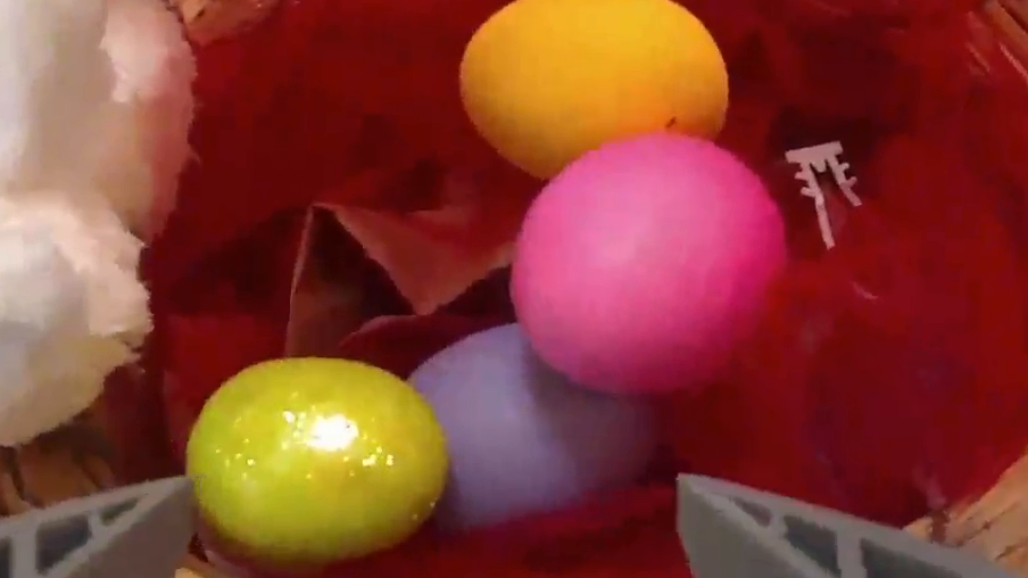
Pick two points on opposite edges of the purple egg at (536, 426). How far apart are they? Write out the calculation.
True span ≈ 3.2 cm
Endpoints: (513, 324), (555, 509)
Apparent span = sqrt((555 - 513)^2 + (509 - 324)^2) = 190 px
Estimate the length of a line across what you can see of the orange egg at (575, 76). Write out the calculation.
True span ≈ 4.8 cm
Endpoints: (463, 105), (714, 41)
Apparent span = sqrt((714 - 463)^2 + (105 - 41)^2) = 259 px
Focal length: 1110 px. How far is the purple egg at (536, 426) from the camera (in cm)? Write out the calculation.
Depth = focal length * true span / apparent span = 1110 * 3.2 / 190 = 18.7 cm
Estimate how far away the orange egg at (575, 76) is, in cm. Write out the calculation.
Depth = focal length * true span / apparent span = 1110 * 4.8 / 259 = 20.6 cm
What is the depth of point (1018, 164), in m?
0.19
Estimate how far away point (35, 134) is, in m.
0.17
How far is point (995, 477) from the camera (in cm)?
15.7
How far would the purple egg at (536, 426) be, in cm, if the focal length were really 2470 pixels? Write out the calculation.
Depth = focal length * true span / apparent span = 2470 * 3.2 / 190 = 41.6 cm
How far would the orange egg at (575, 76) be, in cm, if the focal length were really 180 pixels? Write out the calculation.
Depth = focal length * true span / apparent span = 180 * 4.8 / 259 = 3.3 cm
